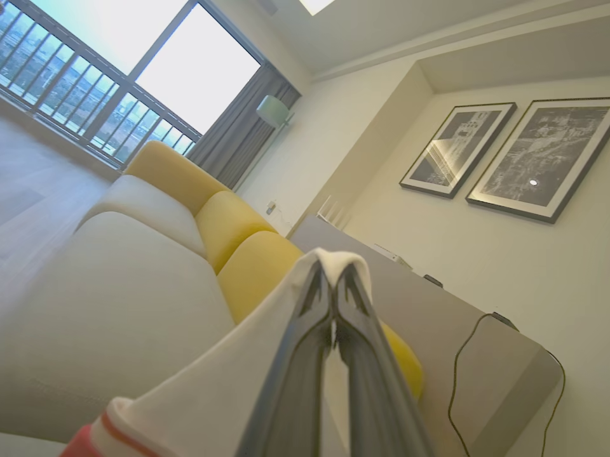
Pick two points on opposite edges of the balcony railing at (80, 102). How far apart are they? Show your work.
Actual span ≈ 82.6 cm
Opposite edges: (62, 131), (107, 62)
Span in pixels = √((107 − 62)² + (131 − 62)²) = 82 px
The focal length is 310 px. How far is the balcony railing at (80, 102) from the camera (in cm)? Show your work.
Depth = focal length × actual span ÷ span in pixels = 310 × 82.6 ÷ 82 = 312.3 cm
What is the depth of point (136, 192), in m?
1.841
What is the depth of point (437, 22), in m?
2.108
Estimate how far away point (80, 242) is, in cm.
94.0
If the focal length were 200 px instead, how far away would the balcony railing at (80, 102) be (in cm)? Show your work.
Depth = focal length × actual span ÷ span in pixels = 200 × 82.6 ÷ 82 = 201.5 cm
